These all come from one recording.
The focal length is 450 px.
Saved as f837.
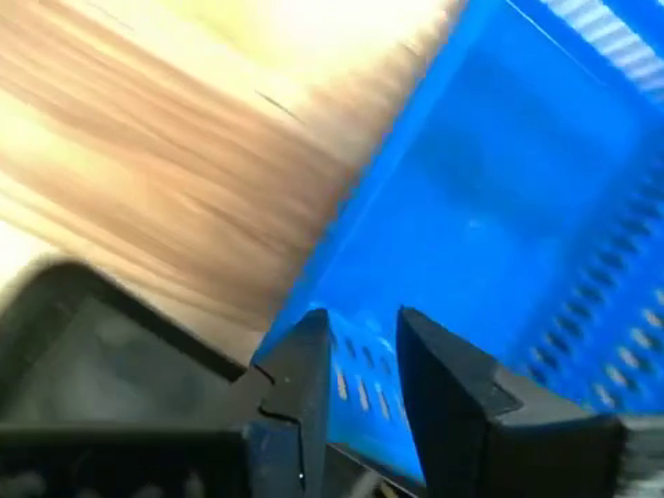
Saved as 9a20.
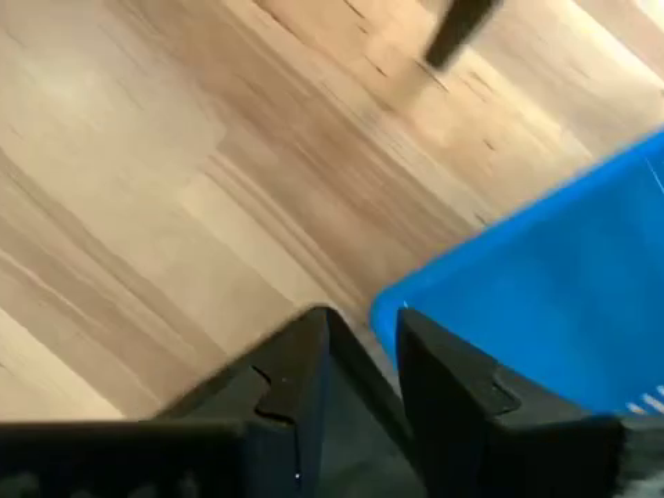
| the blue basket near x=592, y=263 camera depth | 7.6 inches. |
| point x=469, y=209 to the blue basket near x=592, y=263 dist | 2.2 inches. |
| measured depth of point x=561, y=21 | 7.6 inches. |
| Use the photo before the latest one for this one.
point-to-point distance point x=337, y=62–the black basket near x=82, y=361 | 4.8 inches. |
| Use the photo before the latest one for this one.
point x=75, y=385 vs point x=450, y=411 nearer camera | Point x=450, y=411. |
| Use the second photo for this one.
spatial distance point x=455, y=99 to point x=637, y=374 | 5.6 inches. |
